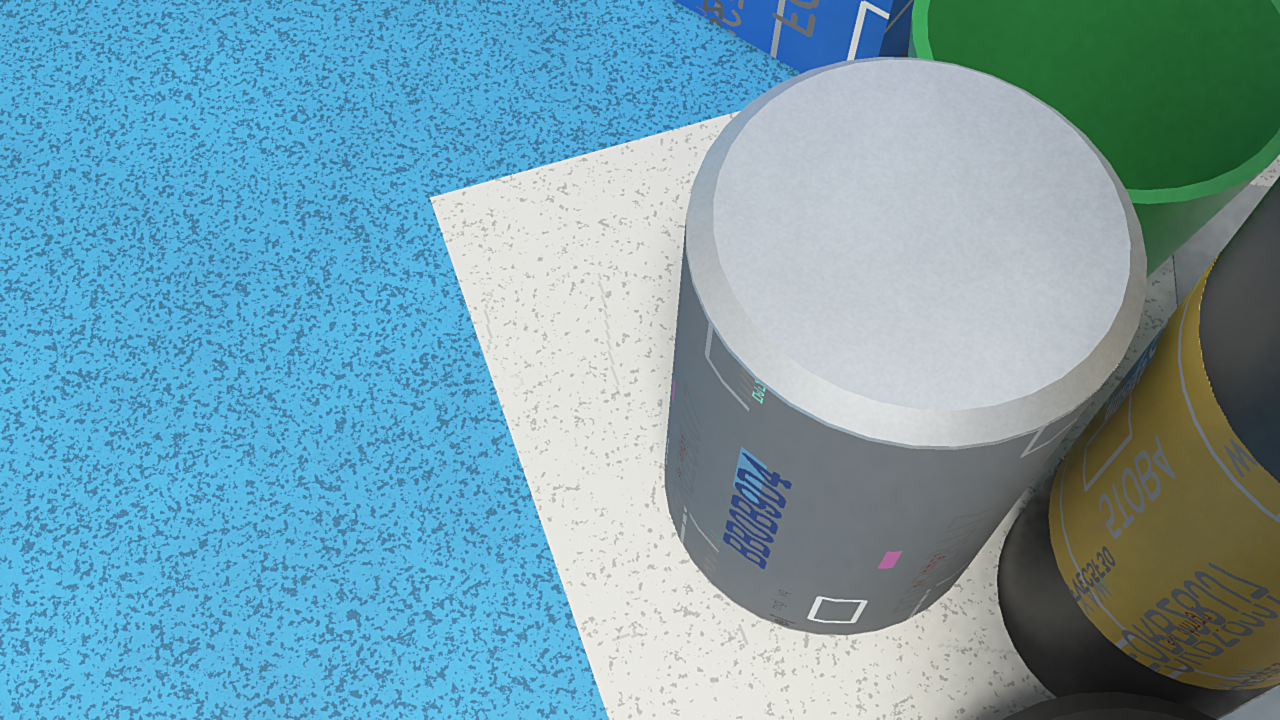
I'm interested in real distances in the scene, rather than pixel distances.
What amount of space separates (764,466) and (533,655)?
92mm

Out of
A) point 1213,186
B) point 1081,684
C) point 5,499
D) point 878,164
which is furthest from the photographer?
point 5,499

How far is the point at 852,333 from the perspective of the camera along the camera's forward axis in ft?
0.650

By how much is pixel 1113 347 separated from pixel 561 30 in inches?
8.38

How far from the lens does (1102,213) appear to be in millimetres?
209

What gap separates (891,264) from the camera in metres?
0.204

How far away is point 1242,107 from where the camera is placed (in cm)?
27.1

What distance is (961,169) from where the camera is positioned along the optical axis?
8.37 inches

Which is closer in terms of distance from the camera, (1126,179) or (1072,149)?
(1072,149)

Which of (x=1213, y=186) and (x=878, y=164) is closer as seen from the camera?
(x=878, y=164)

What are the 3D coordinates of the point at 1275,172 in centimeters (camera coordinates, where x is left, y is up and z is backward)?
(-16.9, 5.0, -34.9)

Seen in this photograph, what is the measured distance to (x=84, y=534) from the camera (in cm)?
29.7

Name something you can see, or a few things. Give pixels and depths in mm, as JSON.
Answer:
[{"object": "can", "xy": [885, 333], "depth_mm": 198}]

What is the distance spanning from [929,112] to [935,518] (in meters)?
0.068

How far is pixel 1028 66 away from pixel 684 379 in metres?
0.132

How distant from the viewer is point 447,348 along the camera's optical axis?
321 mm

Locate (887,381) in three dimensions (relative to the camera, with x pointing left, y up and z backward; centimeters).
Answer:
(-3.7, -0.3, -19.5)

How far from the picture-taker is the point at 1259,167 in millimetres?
243
